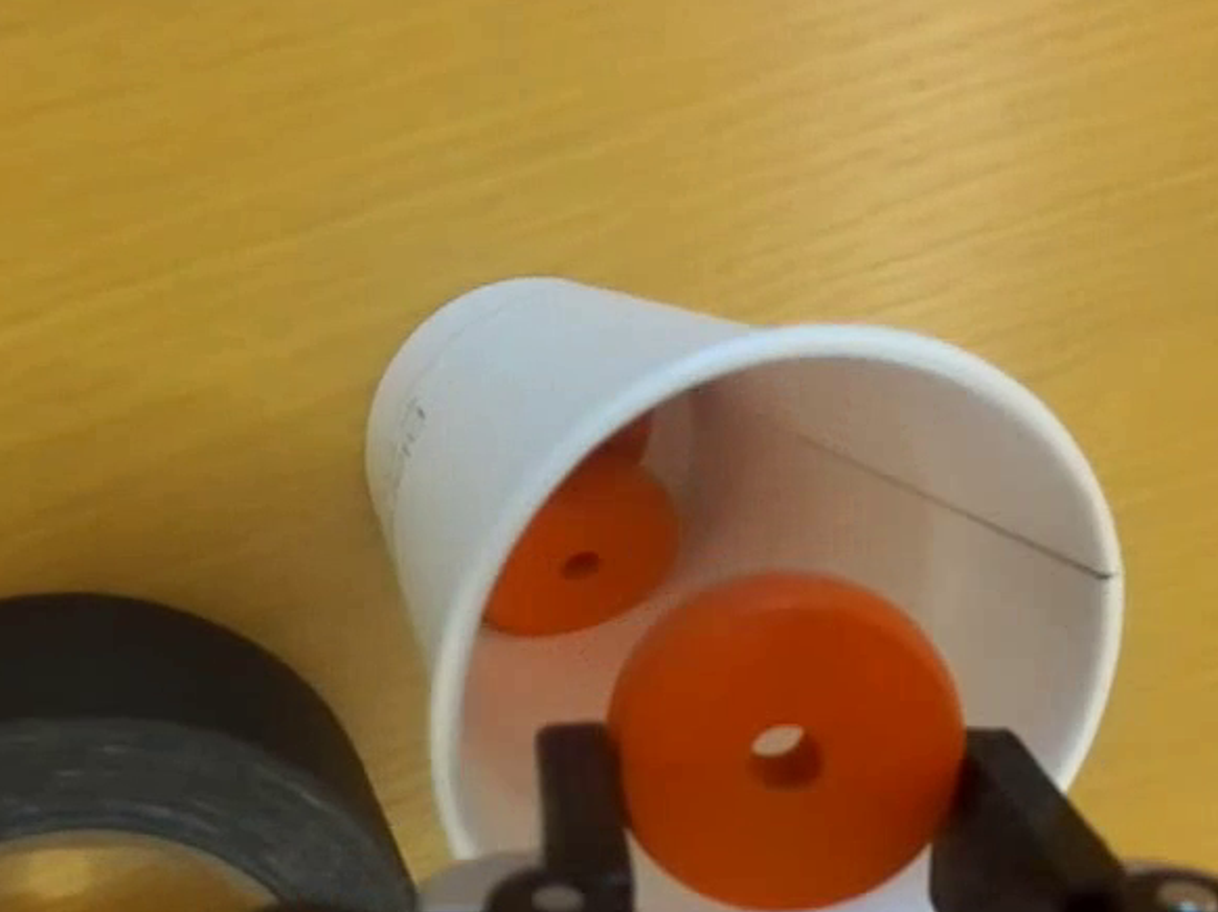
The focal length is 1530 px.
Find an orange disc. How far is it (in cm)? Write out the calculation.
Position in the image: (781, 699)
Endpoints: (755, 577), (824, 904)
Size in pixels = sqrt((824 - 755)**2 + (904 - 577)**2) = 334 px
Actual size ~ 3.6 cm
Distance = focal length * actual size / size in pixels = 1530 * 3.6 / 334 = 16.5 cm
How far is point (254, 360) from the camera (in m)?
0.257
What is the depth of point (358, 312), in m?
0.258
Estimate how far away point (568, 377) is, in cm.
17.9
